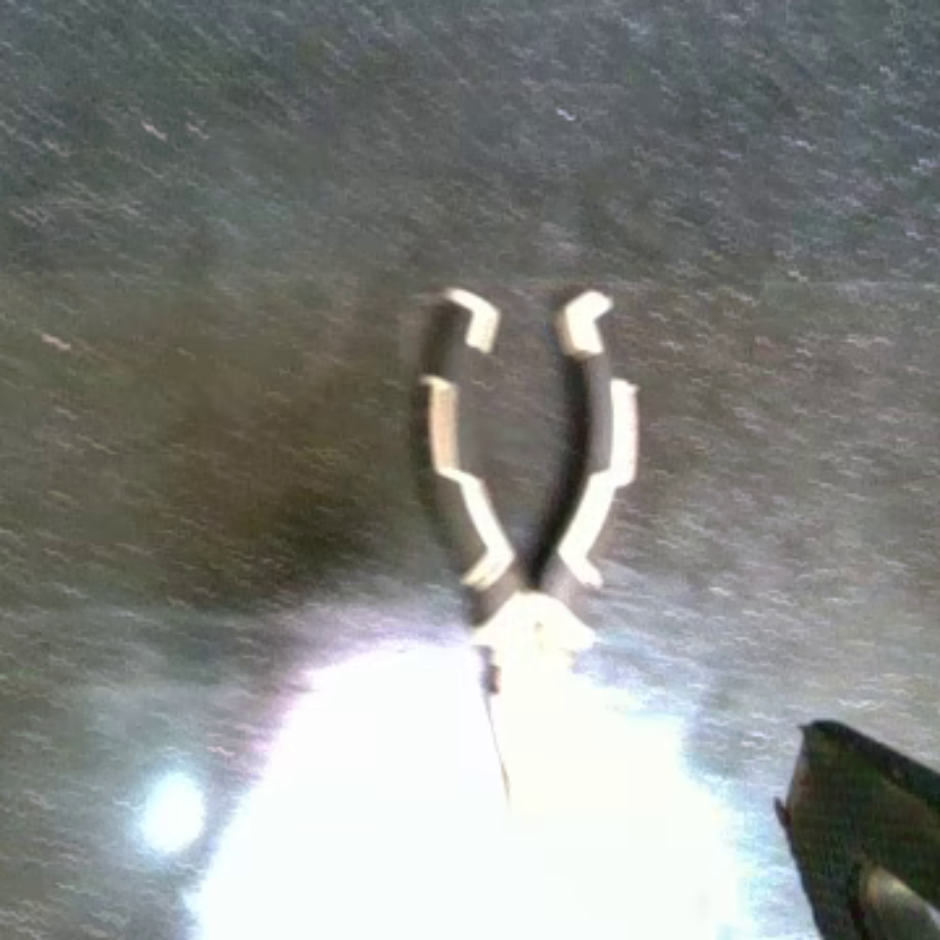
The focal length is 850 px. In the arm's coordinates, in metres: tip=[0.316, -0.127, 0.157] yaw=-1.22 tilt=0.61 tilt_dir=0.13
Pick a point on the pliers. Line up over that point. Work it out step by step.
Pliers: at (536, 635)
Spot straight below the gripper: (315, 660)
Error right in the picture ≈ 0.063 m
Error up in the picture ≈ 0.008 m
Picture right, in the arm's axes = (cos(yaw), sin(yaw)) = (cos(-1.22), sin(-1.22)) = (0.344, -0.939)
Picture up, in the arm's axes = (-sin(yaw), cos(yaw)) = (0.939, 0.344)
Move = error right · picture right + error up · picture up = 0.063 · (0.344, -0.939) + 0.008 · (0.939, 0.344) = (0.029, -0.056) m
New position = tip + move = (0.316, -0.127) + (0.029, -0.056) = (0.345, -0.183) m
Distance to move = √(0.029² + (-0.056)²) = 0.063 m
Lined up before moving (within 0.02 m)? 0.063 ≥ 0.02, so no
